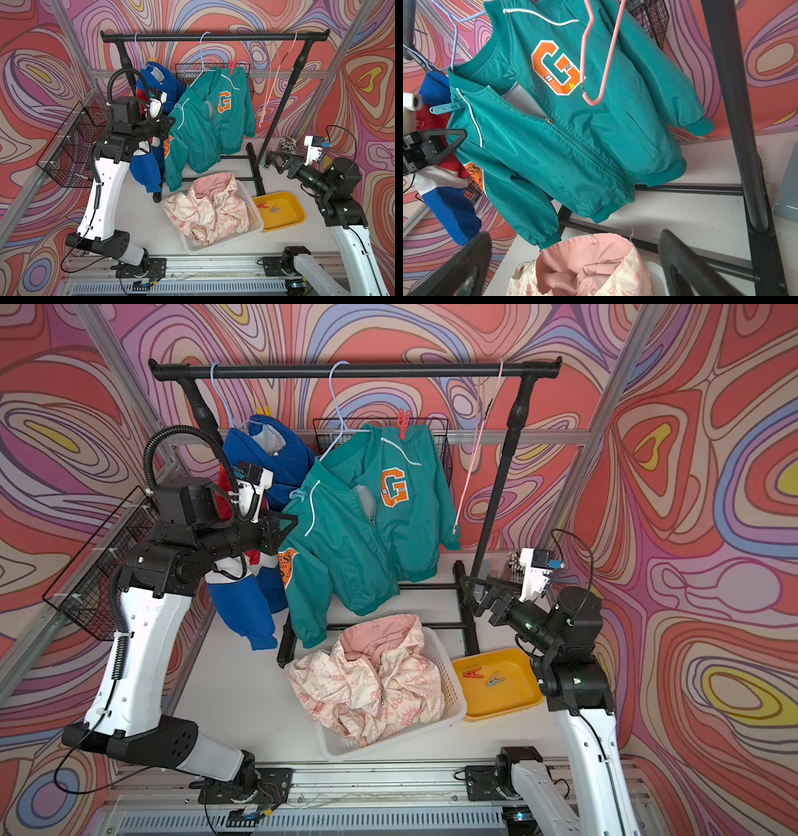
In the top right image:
How far does the hand have to reach forward to get level with the teal zip jacket at (x=577, y=147)? Report lengths in cm. Reply in plain English.
Roughly 28.0 centimeters.
With 20 centimeters more along my pointing direction, would I still be short of the light-blue plastic clothespin at (x=445, y=108)? (Y/N)
Y
Where does the light-blue plastic clothespin at (x=445, y=108) sit laterally compared with the fingertips? Report lengths in cm. Reply in plain English.
I'd say 27.7 centimeters to the left.
